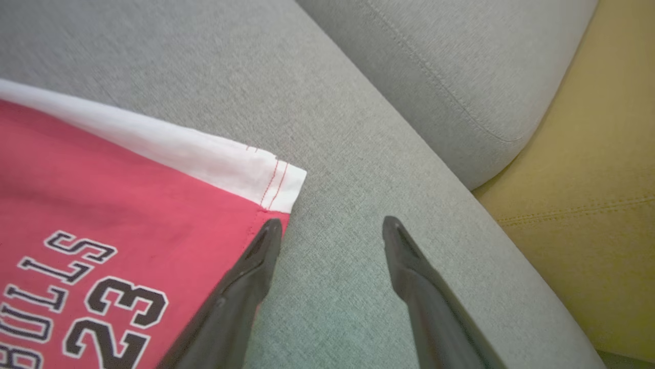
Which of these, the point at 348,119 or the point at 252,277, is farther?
the point at 348,119

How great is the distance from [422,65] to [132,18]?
0.941 feet

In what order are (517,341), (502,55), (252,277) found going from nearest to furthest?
(252,277) < (517,341) < (502,55)

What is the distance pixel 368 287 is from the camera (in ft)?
0.540

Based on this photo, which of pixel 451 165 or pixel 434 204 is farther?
pixel 451 165

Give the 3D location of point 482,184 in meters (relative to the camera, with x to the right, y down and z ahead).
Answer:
(0.227, -0.030, 0.367)

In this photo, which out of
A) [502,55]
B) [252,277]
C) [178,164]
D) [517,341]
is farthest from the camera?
[502,55]

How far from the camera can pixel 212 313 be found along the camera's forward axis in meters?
0.063

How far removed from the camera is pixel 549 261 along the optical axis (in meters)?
0.305

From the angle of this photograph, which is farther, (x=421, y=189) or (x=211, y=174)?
(x=421, y=189)

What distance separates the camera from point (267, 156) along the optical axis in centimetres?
16.1

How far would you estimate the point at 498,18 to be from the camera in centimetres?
33.6

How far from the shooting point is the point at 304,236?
15.9 cm

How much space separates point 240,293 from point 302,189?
10.4cm

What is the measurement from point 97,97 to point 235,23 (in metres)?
0.113

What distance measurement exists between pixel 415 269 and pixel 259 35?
0.213 meters

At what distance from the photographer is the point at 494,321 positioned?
19.7cm

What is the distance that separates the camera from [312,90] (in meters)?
0.200

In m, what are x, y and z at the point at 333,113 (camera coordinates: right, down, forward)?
(0.004, -0.073, 0.201)

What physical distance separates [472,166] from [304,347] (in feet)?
1.042

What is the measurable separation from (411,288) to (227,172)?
121mm

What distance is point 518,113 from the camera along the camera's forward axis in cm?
32.7

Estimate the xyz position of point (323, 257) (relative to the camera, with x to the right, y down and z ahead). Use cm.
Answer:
(-0.3, 3.3, 16.0)
